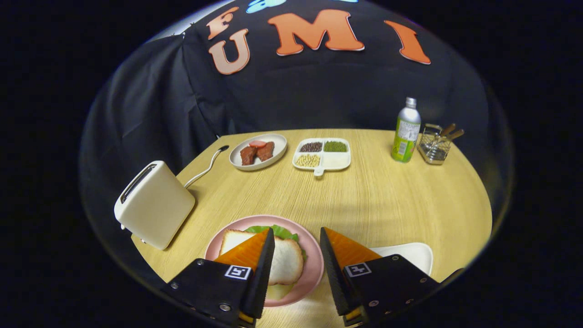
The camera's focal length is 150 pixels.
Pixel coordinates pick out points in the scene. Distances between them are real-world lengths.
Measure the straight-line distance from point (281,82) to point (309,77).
0.140 m
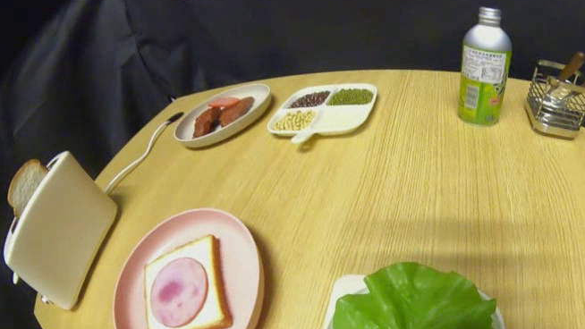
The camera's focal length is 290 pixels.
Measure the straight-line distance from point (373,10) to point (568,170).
0.550 m
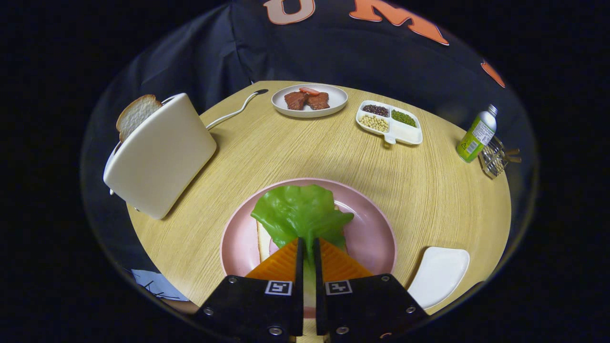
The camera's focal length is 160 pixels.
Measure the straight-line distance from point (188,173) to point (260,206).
0.180 m
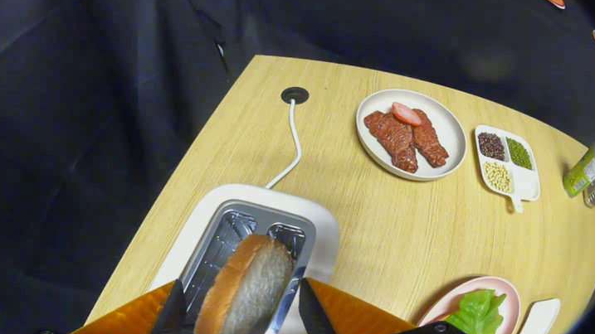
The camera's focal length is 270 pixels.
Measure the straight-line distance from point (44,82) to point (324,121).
0.642 m
